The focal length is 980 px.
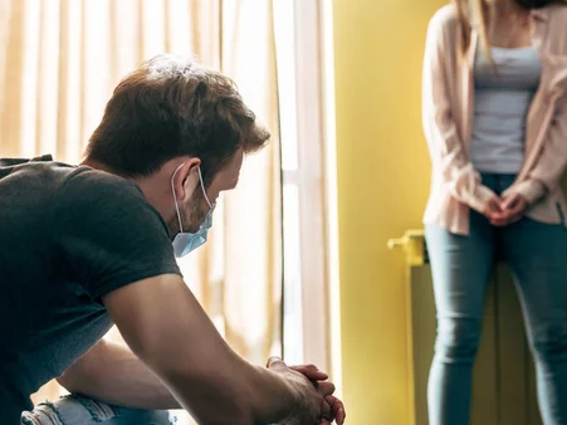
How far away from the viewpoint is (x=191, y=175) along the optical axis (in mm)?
1243

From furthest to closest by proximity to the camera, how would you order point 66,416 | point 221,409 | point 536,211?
point 536,211 → point 66,416 → point 221,409

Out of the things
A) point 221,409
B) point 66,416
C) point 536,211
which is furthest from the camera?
point 536,211

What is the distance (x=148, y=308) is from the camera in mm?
979

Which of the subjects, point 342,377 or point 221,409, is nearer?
point 221,409

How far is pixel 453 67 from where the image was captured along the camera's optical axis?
2.66 m

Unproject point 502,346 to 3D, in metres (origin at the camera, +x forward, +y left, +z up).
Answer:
(2.79, -0.62, -0.38)

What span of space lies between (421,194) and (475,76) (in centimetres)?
44

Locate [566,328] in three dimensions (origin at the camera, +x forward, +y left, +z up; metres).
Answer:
(2.58, -0.75, -0.31)

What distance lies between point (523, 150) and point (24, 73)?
142 cm

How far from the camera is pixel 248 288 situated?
2843 millimetres

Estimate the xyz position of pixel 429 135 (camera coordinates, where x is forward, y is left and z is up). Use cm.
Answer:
(268, -40, 21)

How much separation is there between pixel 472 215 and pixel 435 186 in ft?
0.47

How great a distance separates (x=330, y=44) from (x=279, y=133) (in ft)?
1.10

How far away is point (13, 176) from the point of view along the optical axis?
1104mm

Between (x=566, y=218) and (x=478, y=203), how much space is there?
267 mm

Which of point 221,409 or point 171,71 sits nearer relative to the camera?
point 221,409

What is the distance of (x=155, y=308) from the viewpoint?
0.98 m

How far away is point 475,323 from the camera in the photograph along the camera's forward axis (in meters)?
2.58

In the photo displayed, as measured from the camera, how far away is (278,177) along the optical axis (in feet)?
9.32

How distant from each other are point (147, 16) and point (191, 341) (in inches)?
78.1

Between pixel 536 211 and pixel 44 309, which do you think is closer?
pixel 44 309

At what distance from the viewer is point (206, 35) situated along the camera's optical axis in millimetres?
2800
